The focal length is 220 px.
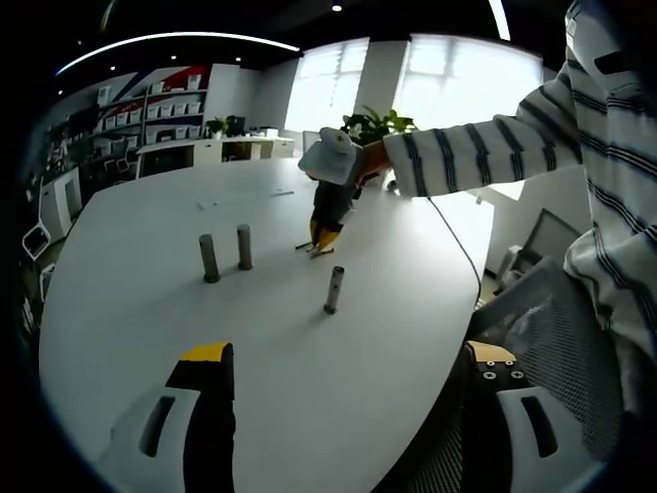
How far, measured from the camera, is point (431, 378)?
20.0cm

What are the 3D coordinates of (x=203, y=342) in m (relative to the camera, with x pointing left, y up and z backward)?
(0.149, -0.097, -0.182)

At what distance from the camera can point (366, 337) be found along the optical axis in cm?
24.2

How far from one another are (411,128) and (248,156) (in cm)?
329.1

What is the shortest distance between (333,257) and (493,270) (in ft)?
7.804

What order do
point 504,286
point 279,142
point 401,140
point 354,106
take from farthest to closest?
point 279,142 > point 354,106 > point 504,286 > point 401,140

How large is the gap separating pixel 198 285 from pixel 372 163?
0.305 m

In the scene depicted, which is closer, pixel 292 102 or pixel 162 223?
pixel 162 223

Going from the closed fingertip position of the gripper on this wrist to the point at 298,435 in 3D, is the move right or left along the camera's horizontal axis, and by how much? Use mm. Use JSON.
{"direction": "left", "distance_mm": 42}

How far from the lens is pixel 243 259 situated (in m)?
0.292

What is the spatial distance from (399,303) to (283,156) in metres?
3.243

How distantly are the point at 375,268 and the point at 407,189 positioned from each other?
0.469 feet

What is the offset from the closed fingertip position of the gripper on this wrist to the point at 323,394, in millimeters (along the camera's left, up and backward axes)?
(22, -75, -56)

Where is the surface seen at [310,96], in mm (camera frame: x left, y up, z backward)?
(588, 2742, -3093)

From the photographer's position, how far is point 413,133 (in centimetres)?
27.8

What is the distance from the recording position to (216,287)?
256mm

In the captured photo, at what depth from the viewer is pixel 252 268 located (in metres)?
0.306

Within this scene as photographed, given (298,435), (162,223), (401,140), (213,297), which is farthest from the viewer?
(162,223)

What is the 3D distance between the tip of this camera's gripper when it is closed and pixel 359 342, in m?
0.127

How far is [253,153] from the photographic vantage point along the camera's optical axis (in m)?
3.158

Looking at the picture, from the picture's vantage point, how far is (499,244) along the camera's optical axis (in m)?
1.925

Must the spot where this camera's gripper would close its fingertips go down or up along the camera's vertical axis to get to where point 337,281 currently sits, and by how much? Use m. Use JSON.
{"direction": "up", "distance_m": 0.025}

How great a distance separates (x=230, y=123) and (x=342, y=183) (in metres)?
3.735

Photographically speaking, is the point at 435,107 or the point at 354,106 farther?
the point at 354,106

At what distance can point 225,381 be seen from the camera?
0.069 meters

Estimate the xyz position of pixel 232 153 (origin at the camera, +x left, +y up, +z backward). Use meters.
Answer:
(1.942, 1.713, -3.164)

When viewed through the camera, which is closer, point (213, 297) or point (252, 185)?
point (213, 297)
